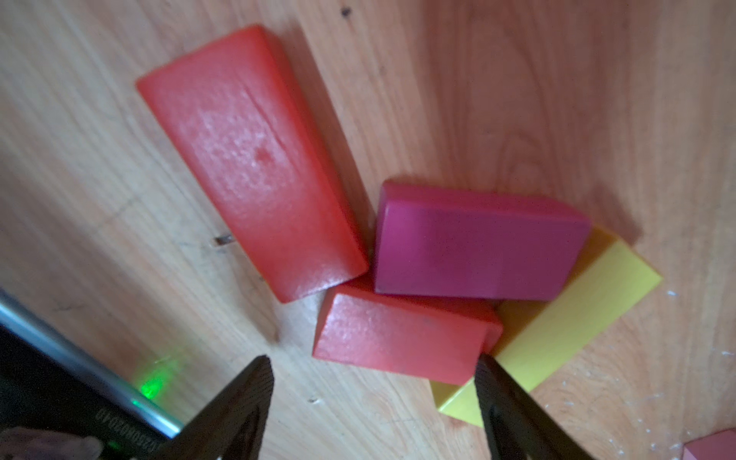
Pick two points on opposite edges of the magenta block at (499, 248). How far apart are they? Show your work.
True size: about 6.2 cm
Endpoints: (376, 236), (576, 256)
Size in pixels = sqrt((576 - 376)^2 + (256 - 236)^2) = 201 px
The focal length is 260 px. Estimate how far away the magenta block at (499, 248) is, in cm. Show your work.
Distance from the camera = focal length * true size / size in pixels = 260 * 6.2 / 201 = 8.0 cm
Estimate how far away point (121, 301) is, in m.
0.09
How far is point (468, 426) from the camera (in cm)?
13.6
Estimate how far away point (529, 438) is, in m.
0.06
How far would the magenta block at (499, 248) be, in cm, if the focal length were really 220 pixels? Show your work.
Distance from the camera = focal length * true size / size in pixels = 220 * 6.2 / 201 = 6.8 cm
